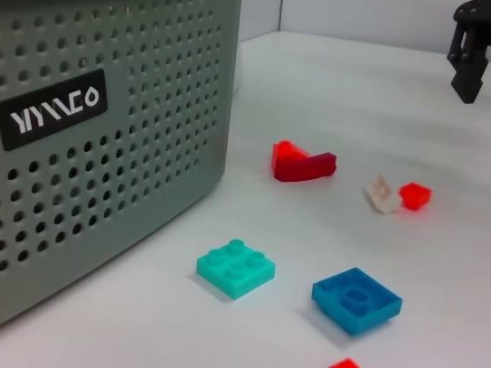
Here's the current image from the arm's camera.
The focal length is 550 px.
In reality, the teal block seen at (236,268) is 0.03 m wide.
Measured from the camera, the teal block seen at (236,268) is 0.30 m away.
